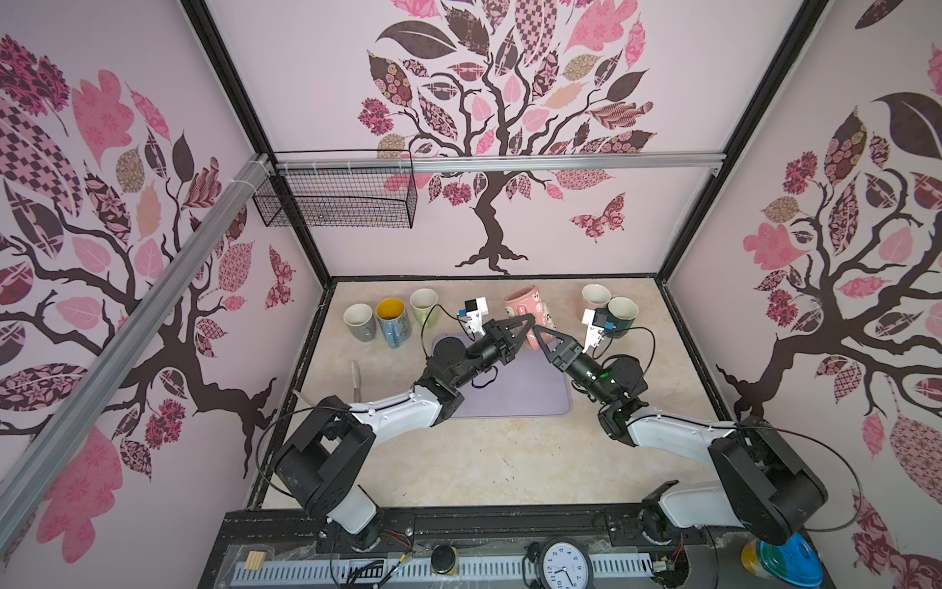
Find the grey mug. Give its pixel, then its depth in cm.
(359, 317), 102.8 cm
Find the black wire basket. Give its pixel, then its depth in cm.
(347, 189), 96.9 cm
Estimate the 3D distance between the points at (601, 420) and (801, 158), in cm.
68.9
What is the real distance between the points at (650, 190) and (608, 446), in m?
0.73
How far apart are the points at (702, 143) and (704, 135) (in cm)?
2.6
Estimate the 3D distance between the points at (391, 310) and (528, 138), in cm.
59.0
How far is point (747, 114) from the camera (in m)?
0.84
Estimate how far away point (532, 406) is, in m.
0.93
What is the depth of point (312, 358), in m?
1.05
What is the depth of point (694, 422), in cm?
54.1
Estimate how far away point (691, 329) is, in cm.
114.2
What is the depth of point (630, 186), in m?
1.04
